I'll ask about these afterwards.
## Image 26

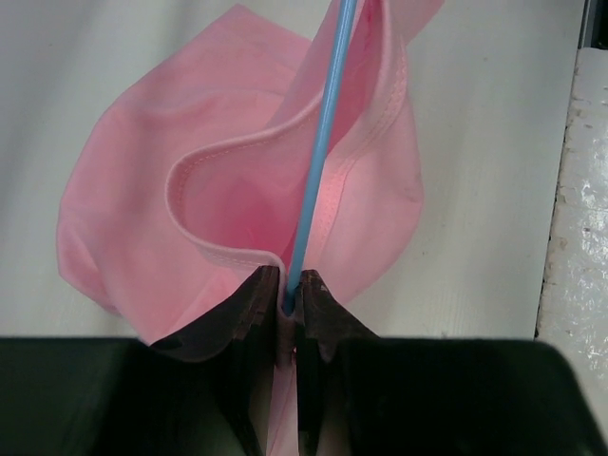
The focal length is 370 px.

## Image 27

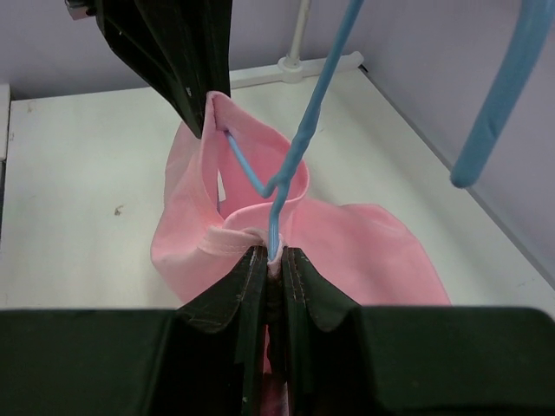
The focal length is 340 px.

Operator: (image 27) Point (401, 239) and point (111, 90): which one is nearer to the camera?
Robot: point (401, 239)
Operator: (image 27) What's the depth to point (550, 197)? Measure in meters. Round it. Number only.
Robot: 0.51
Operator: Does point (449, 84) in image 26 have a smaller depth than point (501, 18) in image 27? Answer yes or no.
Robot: Yes
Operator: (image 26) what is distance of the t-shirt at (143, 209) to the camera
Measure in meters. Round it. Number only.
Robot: 0.42
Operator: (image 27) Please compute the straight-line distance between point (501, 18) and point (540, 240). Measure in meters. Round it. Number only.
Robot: 0.35
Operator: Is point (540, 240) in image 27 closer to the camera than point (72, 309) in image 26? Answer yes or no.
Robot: No
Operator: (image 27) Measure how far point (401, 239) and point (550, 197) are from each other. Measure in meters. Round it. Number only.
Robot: 0.25
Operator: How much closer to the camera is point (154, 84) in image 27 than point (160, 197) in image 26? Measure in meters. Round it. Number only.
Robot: 0.22
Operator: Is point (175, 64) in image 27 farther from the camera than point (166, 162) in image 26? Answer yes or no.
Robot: No
